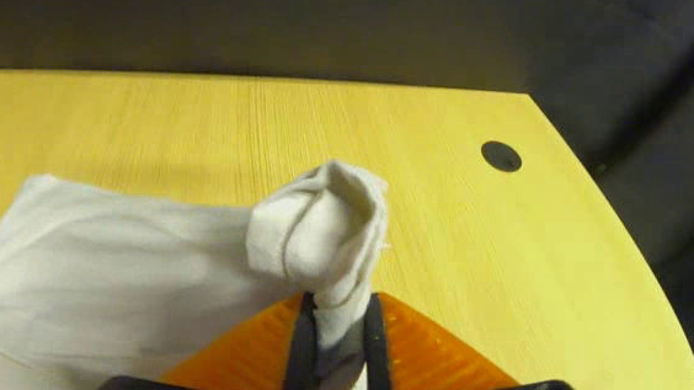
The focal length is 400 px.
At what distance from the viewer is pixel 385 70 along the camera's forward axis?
1.408 ft

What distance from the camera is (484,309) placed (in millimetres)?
300

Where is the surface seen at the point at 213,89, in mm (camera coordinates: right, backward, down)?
(-151, -408, -130)

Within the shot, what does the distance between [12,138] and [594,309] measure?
0.604 meters

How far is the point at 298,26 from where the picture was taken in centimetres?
34.2

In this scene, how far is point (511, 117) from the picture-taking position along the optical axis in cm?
50.7

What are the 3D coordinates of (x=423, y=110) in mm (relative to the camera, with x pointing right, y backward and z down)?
(96, -471, -118)

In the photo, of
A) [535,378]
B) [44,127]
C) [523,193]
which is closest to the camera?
[535,378]

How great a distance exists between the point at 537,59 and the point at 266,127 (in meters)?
0.359

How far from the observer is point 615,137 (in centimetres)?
57.5

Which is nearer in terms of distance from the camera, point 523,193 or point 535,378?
point 535,378

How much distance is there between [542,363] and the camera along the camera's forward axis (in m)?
0.268

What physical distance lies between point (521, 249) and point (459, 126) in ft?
0.651

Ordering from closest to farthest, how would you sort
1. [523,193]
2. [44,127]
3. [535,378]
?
[535,378], [44,127], [523,193]

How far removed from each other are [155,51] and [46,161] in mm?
171

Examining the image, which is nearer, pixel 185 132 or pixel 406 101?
pixel 185 132

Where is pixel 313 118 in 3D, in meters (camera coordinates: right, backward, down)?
(-0.037, -0.418, -0.093)

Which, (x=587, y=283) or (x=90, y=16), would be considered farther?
(x=587, y=283)

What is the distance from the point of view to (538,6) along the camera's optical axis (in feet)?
1.137

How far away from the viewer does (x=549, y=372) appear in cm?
26.1

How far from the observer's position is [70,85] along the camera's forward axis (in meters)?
0.356

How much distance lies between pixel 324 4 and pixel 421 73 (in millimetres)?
175

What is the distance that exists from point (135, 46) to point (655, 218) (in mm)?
821
